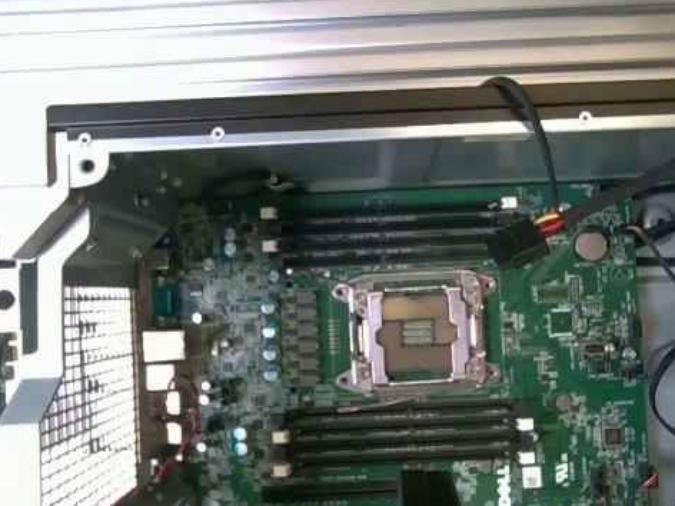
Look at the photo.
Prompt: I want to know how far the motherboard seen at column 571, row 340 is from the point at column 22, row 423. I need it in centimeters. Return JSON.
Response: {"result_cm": 29.6}

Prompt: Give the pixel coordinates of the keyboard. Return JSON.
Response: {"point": null}

